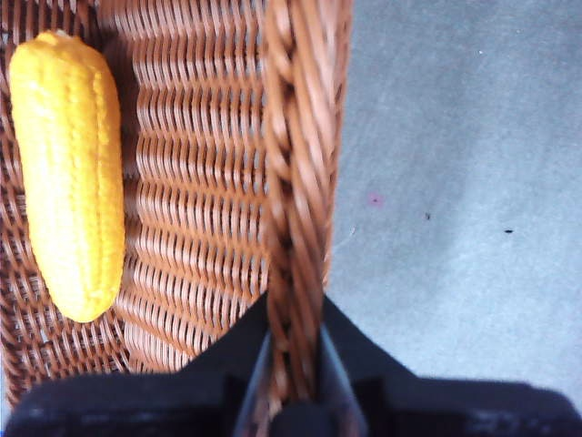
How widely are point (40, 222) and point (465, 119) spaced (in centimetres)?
25.9

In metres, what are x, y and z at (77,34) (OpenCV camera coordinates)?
(-0.113, -0.094, 0.212)

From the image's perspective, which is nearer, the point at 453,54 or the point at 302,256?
the point at 302,256

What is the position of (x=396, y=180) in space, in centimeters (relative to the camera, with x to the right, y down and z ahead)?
(6.9, -2.6, 28.8)

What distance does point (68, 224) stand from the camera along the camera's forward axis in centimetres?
19.0

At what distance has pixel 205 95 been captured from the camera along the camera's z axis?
0.175 metres

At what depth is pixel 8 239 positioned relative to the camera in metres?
0.212

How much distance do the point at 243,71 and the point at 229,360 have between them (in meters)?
0.118

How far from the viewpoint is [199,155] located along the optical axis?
181mm

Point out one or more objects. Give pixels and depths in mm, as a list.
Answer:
- basket (296,182): 94 mm

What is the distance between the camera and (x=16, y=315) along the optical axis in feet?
0.708

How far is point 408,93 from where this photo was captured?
0.925 ft

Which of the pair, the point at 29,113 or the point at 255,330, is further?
the point at 29,113

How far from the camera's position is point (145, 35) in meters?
0.192

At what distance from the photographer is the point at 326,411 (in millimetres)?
75

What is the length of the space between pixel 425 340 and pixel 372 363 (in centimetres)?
23.2

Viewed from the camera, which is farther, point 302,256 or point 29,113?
point 29,113

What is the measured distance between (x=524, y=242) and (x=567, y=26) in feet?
0.476
